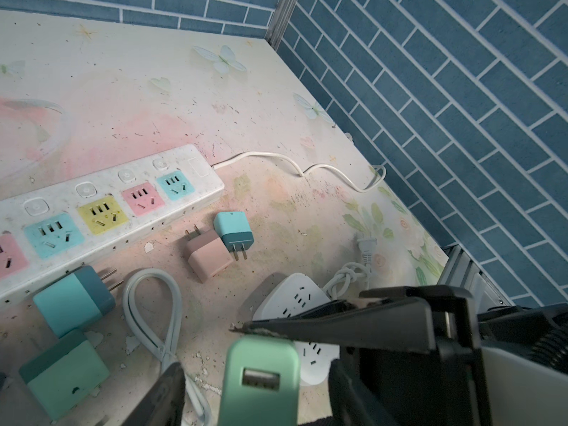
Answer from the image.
Seen in the photo, is the white power strip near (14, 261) positioned left or right of the pale blue rounded socket block near (173, 182)? Format: JSON
Answer:
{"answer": "left"}
Which way along the image's horizontal axis does the teal plug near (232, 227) need to go to meet the white power strip? Reply with left or right. Format: JSON
Answer:
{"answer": "left"}
To get to the white power strip, does the pale blue rounded socket block near (173, 182) need to travel up or down in the frame? Format: JSON
Answer:
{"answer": "down"}
Relative to where the teal plug is, is the white power strip closer to the lens or farther from it? Format: JSON
Answer:
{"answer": "closer"}
